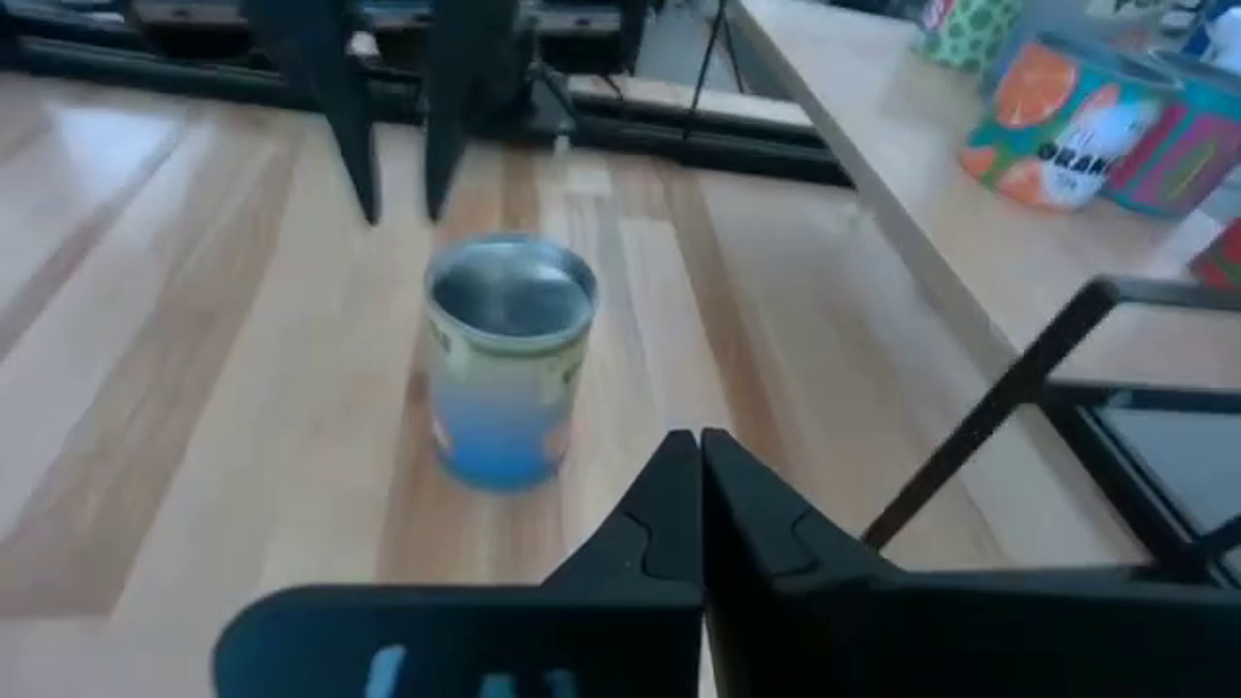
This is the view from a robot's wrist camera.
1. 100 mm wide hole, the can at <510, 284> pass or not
Yes
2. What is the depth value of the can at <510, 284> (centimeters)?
Approximately 25 cm
